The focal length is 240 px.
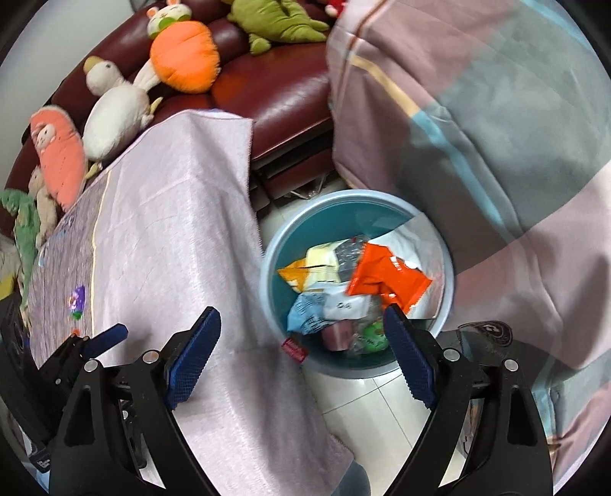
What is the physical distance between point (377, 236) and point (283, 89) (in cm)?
40.8

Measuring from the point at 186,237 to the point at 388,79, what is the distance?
0.302 m

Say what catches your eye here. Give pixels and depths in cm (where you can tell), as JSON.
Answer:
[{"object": "orange packet", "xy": [386, 278], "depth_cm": 23.1}, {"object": "tiled floor", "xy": [367, 405], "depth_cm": 53.2}, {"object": "dark red sofa", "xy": [275, 91], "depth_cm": 47.4}, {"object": "small red packet", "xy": [294, 349], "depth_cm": 24.2}, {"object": "blue bin", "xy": [445, 306], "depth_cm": 21.8}, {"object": "plaid quilt", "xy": [497, 126]}]

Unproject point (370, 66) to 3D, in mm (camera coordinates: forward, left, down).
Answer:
(221, -85, -225)

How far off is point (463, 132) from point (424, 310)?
0.208m

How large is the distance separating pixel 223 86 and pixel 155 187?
1.547 ft

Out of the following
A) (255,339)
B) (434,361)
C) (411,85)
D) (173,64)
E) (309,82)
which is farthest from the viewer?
(173,64)

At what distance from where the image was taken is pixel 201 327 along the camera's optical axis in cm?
9.2

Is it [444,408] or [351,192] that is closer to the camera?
[444,408]

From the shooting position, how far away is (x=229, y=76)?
0.587m

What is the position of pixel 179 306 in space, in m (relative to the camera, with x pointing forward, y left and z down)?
(0.227, 0.136, 0.067)

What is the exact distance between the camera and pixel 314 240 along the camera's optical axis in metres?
0.347

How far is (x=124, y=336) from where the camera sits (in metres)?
0.174

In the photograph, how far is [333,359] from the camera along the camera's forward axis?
260 mm

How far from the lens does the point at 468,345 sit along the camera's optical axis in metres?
0.277

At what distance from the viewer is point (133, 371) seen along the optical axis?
58mm

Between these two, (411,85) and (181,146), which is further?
(181,146)

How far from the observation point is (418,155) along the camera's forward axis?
21.1 centimetres
